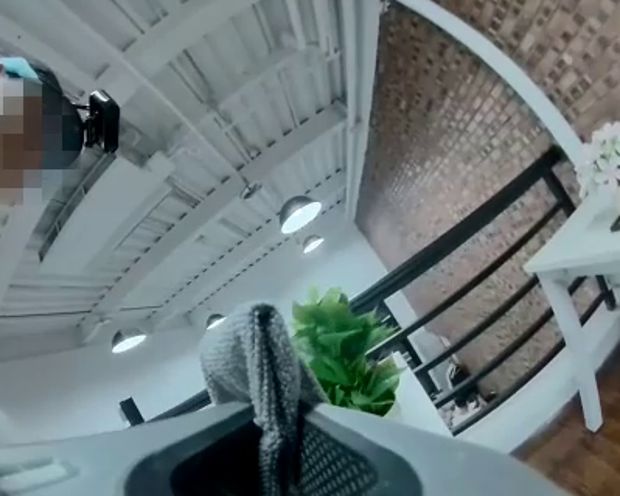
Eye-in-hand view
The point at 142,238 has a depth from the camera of 8.6 feet.
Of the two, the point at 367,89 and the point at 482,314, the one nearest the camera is the point at 367,89.
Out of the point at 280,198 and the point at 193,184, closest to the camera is the point at 193,184.
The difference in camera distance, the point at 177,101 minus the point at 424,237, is -4.8 feet.
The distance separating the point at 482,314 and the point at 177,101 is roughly 13.0 feet.
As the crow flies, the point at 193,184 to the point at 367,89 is 6.9 feet.
